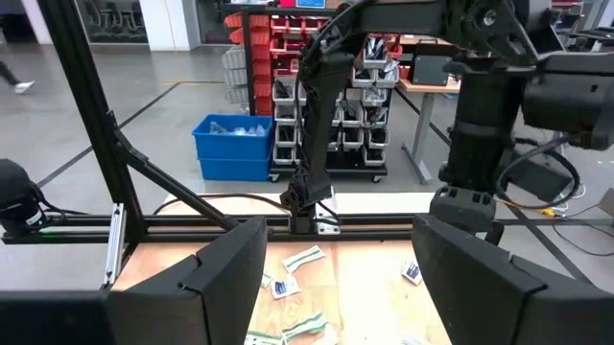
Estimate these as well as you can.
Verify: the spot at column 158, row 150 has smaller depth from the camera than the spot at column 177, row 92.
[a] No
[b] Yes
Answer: [b]
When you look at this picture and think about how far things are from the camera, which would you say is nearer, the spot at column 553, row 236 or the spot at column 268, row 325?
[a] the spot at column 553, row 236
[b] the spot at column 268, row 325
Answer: [b]
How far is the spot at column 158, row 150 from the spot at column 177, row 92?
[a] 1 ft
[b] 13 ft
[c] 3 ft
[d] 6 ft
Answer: [d]
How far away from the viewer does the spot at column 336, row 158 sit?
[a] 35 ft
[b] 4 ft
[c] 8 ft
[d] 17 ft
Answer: [c]
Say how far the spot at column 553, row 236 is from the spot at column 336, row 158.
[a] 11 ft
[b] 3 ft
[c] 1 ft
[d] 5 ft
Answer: [d]
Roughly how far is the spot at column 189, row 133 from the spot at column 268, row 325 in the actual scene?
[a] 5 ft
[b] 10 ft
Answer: [b]
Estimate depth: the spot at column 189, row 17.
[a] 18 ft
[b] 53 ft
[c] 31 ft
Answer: [a]
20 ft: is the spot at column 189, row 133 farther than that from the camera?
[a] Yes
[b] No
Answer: [b]
